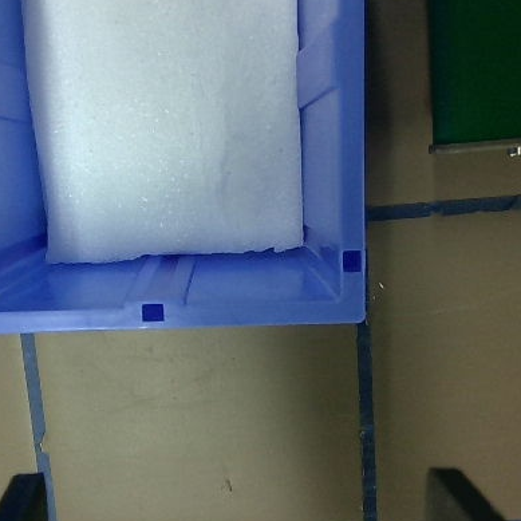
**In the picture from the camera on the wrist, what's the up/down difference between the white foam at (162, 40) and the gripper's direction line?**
Up by 16.7 centimetres.

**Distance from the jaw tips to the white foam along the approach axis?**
23.8 centimetres.

